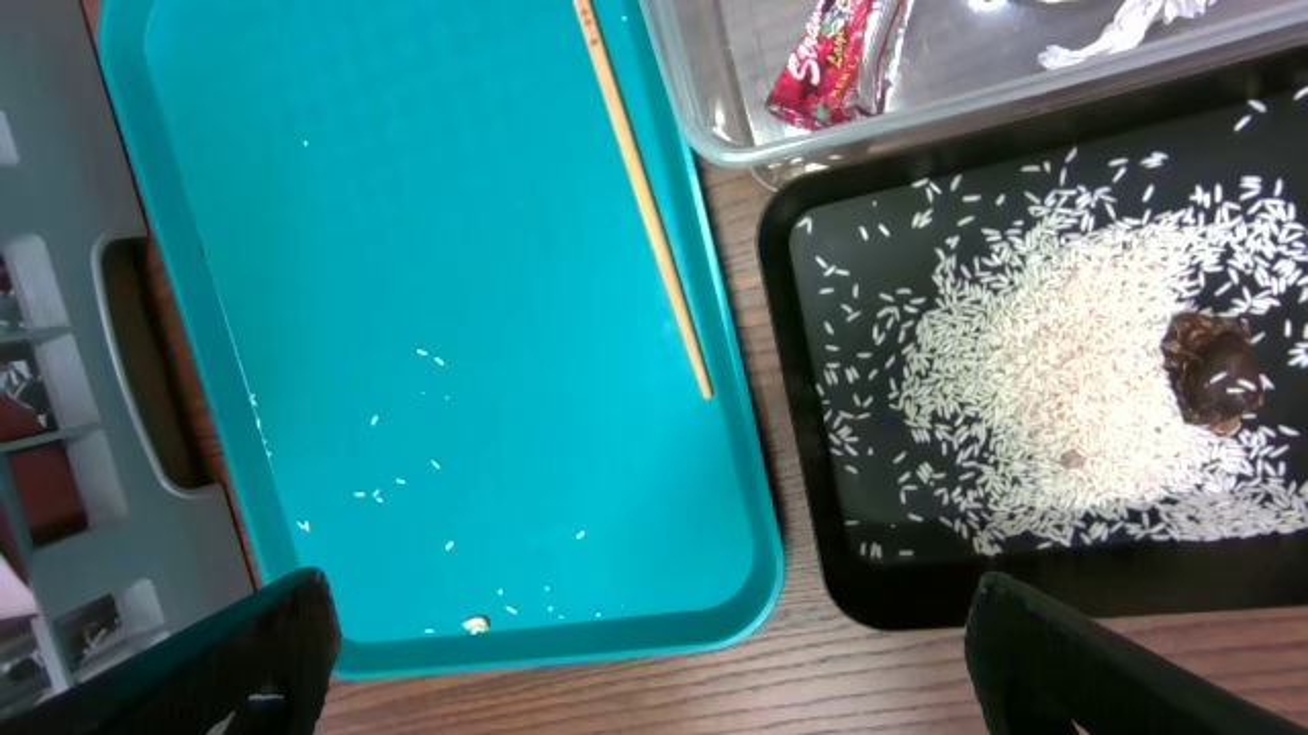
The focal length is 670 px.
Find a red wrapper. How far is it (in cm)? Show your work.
Position in the image: (828, 90)
Edge pixels: (798, 45), (892, 76)
Apparent span = √((892 − 798)² + (76 − 45)²) = 99 px
Real span ≈ 3.9 cm
Distance from the camera = focal length × real span ÷ apparent span = 670 × 3.9 ÷ 99 = 26.4 cm
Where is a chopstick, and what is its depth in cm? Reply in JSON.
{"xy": [601, 64], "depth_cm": 29.6}
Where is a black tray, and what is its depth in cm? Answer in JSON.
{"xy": [1125, 578], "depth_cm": 26.8}
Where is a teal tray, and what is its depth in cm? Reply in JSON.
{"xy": [370, 139], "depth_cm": 33.7}
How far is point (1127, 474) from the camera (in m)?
0.265
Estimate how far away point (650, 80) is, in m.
0.294
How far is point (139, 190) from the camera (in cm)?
39.0
